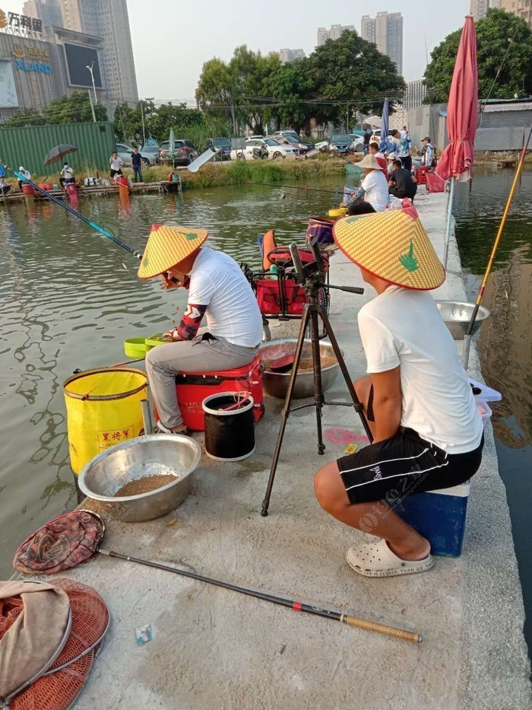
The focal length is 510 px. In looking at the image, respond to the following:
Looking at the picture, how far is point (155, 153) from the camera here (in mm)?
33125

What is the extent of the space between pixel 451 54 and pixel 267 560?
170ft

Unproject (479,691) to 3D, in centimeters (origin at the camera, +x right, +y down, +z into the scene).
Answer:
(78, 122, 187)

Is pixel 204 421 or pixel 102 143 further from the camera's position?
pixel 102 143

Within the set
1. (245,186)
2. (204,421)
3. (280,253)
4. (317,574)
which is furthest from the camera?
(245,186)

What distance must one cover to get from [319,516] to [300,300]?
2.98 metres

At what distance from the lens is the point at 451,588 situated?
2.30 meters

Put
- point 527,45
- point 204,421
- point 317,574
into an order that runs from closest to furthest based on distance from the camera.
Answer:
point 317,574 < point 204,421 < point 527,45

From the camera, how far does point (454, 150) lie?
6.56 meters

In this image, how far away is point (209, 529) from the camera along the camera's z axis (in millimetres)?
2779

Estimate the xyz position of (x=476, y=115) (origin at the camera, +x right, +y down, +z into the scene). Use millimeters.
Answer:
(2649, -3018, 6469)

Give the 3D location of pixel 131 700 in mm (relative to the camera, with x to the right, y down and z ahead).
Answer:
(-498, 1280, 1904)

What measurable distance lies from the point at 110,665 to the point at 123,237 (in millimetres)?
12858

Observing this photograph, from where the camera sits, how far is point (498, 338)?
21.4 ft

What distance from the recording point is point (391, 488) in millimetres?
2199

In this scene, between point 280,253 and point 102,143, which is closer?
point 280,253

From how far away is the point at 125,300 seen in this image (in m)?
8.87

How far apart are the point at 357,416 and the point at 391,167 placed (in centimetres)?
1254

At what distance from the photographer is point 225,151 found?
34562 mm

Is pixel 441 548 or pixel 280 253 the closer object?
pixel 441 548

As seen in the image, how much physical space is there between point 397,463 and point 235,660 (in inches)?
40.1

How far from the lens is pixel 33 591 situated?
2061mm

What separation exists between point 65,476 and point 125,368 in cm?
124
